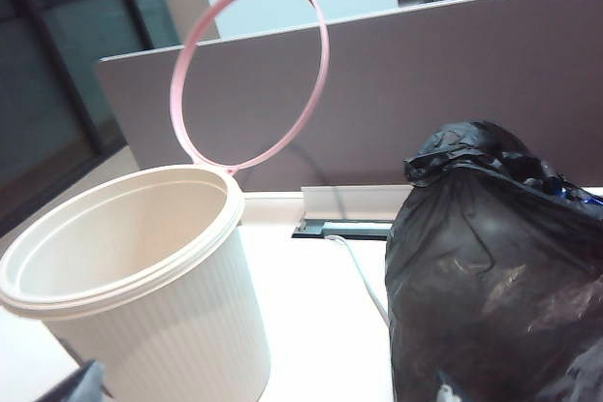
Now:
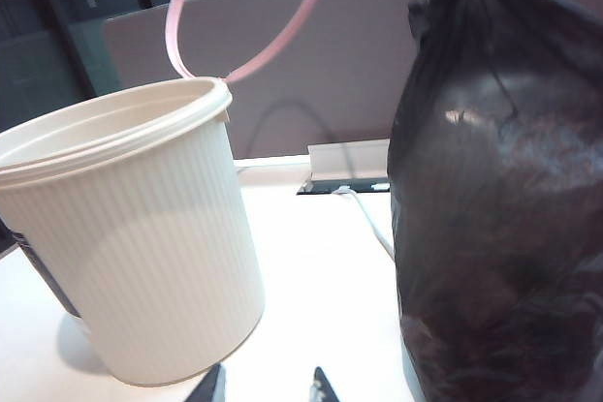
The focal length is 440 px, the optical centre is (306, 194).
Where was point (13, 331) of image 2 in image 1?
[35, 384]
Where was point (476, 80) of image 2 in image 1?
[461, 237]
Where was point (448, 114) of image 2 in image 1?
[438, 260]
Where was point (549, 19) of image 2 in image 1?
[522, 201]
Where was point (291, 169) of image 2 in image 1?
[285, 204]
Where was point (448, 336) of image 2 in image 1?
out of view
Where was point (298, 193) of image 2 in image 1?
[293, 235]
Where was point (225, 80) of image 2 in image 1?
[234, 171]
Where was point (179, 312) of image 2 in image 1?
[201, 393]
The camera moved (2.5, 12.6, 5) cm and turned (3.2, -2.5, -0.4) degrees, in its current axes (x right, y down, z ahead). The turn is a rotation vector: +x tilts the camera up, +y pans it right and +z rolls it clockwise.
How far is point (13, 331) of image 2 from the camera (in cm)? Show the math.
In image 1: (35, 384)
Lens distortion: small
Corrected for the turn = (35, 384) rotated by (-3.2, 2.5, 0.4) degrees = (53, 407)
Parallax in y = 407 - 331 = 76 px
Pixels from centre = 407 - 194 = 213 px
Depth = (focal length · move down - pixels from centre · move ahead) / parallax = (440 · 12.6 - 213 · 5) / 76 = (5544 - 1065) / 76 = 4479 / 76 = 58.9 cm
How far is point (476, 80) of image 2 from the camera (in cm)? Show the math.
In image 1: (461, 237)
Lens distortion: small
Corrected for the turn = (461, 237) rotated by (-3.2, 2.5, 0.4) degrees = (484, 264)
Parallax in y = 264 - 80 = 184 px
Pixels from centre = 264 - 194 = 70 px
Depth = (focal length · move down - pixels from centre · move ahead) / parallax = (440 · 12.6 - 70 · 5) / 184 = (5544 - 350) / 184 = 5194 / 184 = 28.2 cm
